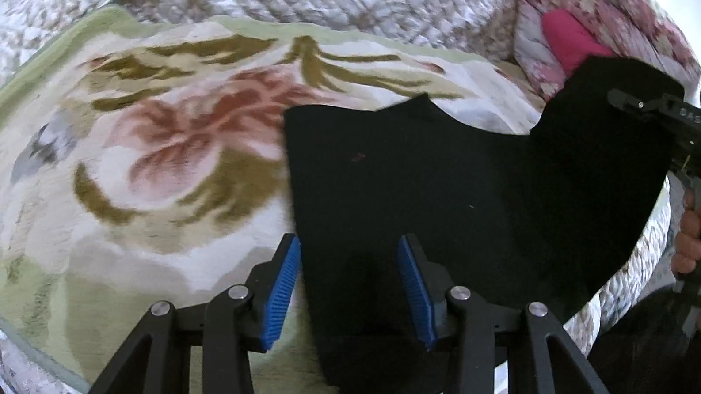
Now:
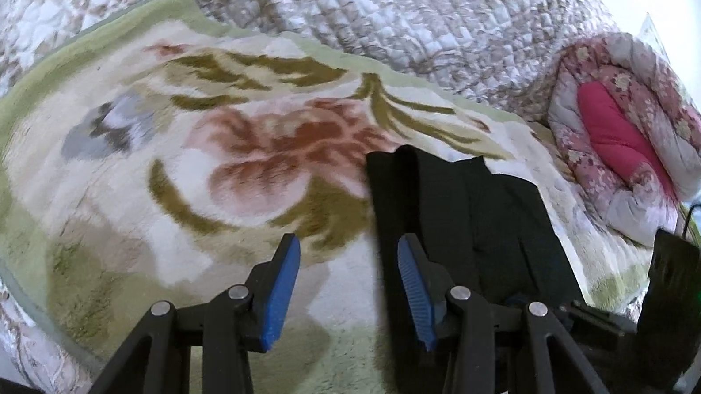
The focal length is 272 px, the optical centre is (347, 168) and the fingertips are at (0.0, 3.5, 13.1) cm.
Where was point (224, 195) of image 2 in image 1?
[140, 183]
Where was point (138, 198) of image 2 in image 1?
[64, 202]
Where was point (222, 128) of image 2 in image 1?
[142, 121]
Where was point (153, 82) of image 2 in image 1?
[78, 94]
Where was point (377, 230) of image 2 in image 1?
[291, 193]
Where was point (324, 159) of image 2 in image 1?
[235, 127]
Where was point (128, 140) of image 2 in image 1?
[54, 151]
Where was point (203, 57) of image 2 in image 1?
[124, 59]
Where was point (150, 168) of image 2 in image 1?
[74, 172]
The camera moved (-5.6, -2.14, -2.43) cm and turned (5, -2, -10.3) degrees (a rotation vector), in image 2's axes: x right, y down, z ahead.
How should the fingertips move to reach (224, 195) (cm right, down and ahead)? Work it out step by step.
In image 1: (140, 183)
Lens distortion: too large to triangulate
Depth by eye ≈ 18.5 cm
Right of the camera ≈ -9.1 cm
Down from the camera ≈ 1.9 cm
Offset = (right, down, depth) − fingertips = (-9.1, 1.9, 18.5) − (0.0, 3.5, 13.1) = (-9.1, -1.6, 5.4) cm
Between the fingers? no
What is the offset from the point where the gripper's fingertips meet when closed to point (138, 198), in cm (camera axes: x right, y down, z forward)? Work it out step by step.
In image 1: (64, 202)
Lens distortion: too large to triangulate
Depth by eye ≈ 13.8 cm
Right of the camera ≈ -13.6 cm
Down from the camera ≈ 2.0 cm
Offset = (right, down, depth) − fingertips = (-13.6, 2.0, 13.8) − (0.0, 3.5, 13.1) = (-13.6, -1.5, 0.7) cm
Between the fingers? no
